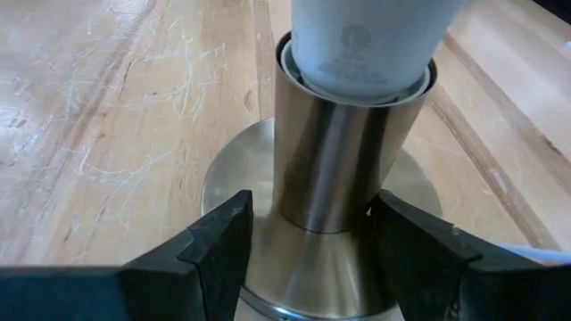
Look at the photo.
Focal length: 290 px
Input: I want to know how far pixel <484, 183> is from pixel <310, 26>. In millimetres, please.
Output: Roughly 146 millimetres in a straight line.
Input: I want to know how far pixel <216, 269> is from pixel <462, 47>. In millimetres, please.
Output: Roughly 280 millimetres in a straight line.
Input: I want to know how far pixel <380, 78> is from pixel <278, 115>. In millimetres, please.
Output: Roughly 31 millimetres in a straight line.
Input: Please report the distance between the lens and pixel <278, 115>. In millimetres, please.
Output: That's 85 millimetres.
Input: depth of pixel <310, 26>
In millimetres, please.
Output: Looks like 61 millimetres.
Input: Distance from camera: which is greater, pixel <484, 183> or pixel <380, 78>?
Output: Pixel <484, 183> is more distant.
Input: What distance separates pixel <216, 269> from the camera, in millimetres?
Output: Its depth is about 68 millimetres.
